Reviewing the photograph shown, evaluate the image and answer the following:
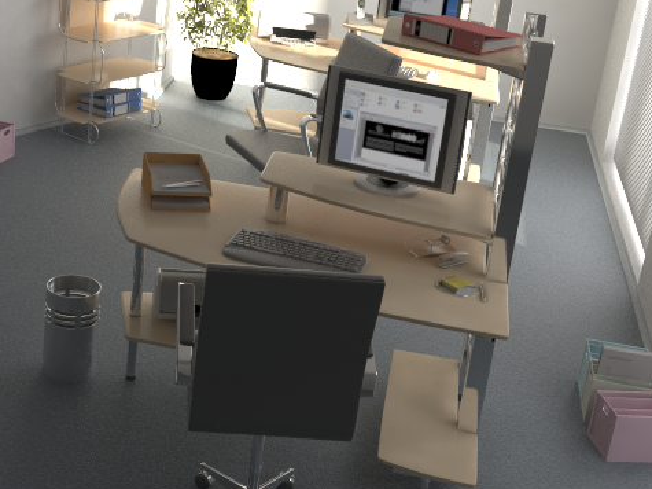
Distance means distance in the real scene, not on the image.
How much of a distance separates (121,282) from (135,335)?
1.09m

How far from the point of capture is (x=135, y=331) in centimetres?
450

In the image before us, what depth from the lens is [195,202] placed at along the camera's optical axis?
4.47 meters

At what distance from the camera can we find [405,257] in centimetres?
432

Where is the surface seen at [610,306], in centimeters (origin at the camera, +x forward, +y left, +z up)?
(600, -135, -30)

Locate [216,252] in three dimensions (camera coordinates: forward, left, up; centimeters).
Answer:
(414, 38, -3)

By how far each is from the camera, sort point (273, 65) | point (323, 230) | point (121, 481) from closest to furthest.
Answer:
point (121, 481), point (323, 230), point (273, 65)

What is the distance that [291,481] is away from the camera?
164 inches

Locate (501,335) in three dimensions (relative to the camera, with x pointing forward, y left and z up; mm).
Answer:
(3842, -537, -280)

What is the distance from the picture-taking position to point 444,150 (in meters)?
4.32

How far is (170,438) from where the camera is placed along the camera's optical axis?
438cm

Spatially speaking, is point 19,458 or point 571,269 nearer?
point 19,458

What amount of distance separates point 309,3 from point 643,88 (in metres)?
2.52

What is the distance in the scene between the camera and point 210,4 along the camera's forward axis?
8132 mm

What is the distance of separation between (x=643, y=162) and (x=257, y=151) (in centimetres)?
233

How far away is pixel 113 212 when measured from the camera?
248 inches

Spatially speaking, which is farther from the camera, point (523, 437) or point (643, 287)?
point (643, 287)

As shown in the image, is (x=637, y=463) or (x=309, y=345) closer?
(x=309, y=345)

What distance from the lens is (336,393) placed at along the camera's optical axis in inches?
139

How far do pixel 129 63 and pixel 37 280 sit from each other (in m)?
2.53

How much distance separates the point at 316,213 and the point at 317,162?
207mm

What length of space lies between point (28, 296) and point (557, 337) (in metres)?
2.37

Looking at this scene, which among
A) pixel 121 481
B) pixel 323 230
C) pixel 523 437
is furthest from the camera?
pixel 523 437
